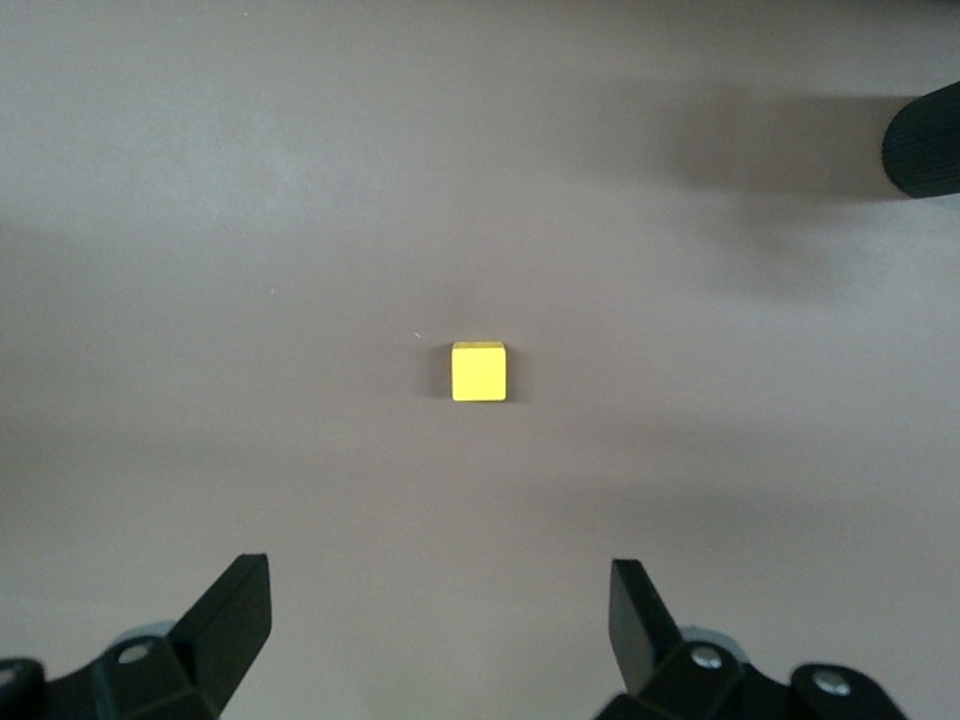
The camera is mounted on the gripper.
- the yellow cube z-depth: 53.6 cm.
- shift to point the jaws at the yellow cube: Right 0.9 cm; up 1.5 cm.
